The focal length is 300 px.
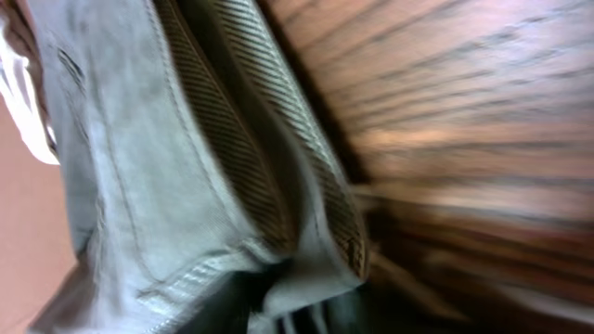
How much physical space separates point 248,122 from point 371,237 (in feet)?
0.195

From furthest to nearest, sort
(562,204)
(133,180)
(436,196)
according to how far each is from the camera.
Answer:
(133,180)
(436,196)
(562,204)

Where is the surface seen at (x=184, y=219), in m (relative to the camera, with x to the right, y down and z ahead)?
(-0.036, 0.018, 0.099)

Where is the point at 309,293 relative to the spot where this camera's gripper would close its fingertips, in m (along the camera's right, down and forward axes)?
(0.004, 0.000, -0.012)

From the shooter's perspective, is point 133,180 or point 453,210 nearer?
point 453,210

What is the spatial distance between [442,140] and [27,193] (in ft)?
3.219

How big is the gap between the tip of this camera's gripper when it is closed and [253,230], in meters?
0.023

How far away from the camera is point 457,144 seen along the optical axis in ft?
0.247

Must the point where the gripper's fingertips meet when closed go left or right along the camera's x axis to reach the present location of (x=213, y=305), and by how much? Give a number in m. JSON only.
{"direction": "left", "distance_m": 0.017}

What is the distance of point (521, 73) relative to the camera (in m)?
0.061

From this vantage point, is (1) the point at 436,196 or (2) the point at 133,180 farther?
(2) the point at 133,180

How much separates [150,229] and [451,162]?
0.101m

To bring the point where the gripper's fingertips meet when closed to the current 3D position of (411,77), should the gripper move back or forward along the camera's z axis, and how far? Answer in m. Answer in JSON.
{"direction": "back", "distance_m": 0.018}

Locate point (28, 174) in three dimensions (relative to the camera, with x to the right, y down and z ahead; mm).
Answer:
(-664, 23, 744)

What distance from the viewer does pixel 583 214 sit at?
6.3 cm

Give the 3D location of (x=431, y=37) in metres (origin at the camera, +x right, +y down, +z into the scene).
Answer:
(0.032, -0.030, 0.070)

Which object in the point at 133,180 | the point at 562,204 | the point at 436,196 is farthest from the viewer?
the point at 133,180

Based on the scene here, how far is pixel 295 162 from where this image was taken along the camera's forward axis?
3.65 inches

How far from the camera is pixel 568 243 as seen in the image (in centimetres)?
6.6

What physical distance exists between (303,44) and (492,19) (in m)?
0.053

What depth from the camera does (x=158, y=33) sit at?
10.0 cm

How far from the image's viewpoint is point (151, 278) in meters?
0.109

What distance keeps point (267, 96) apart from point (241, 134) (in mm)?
15

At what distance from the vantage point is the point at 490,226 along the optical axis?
0.077 metres

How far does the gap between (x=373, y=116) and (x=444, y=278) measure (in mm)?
55

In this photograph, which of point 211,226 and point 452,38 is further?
point 211,226

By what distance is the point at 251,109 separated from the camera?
0.100m
